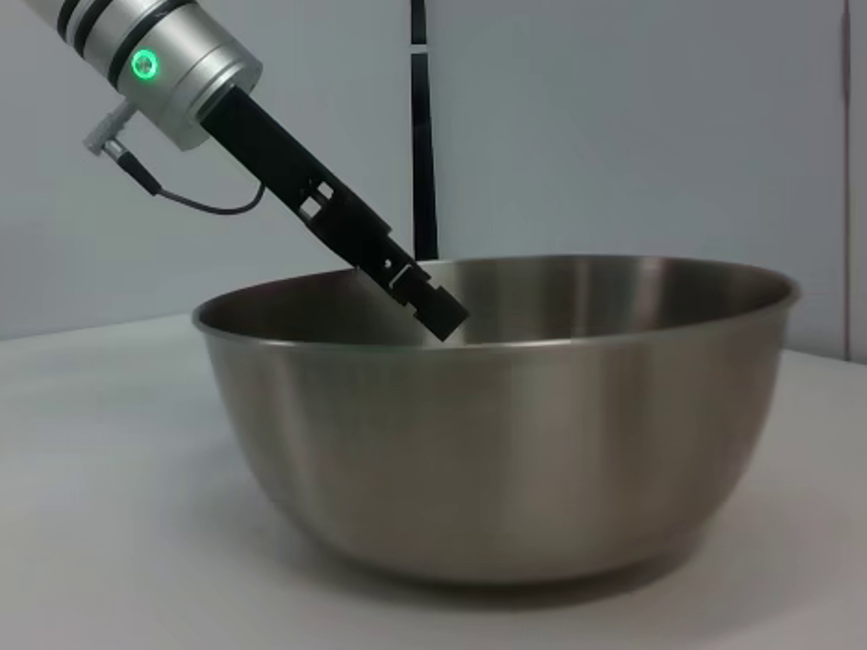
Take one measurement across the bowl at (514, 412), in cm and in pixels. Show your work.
Physical size ~ 19.0 cm
Edge pixels: (236, 431), (767, 411)
Size in pixels = sqrt((767 - 236)**2 + (431 - 411)**2) = 531 px
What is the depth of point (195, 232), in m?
0.94
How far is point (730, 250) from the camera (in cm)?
76.5
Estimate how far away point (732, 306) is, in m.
0.46
